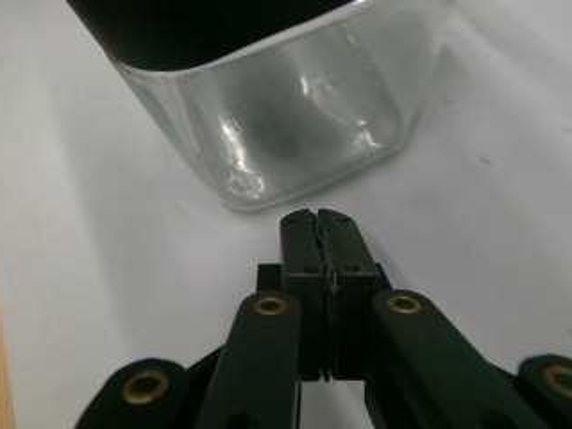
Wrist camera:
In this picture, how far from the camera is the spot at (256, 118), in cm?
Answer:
13.9 cm.
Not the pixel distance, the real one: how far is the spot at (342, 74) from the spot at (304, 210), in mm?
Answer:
56 mm.
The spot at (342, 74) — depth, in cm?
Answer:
14.2 cm.
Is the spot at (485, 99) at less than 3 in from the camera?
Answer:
No.
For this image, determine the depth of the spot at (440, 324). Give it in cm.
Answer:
6.2 cm.
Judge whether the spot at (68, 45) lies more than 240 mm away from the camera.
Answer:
No.
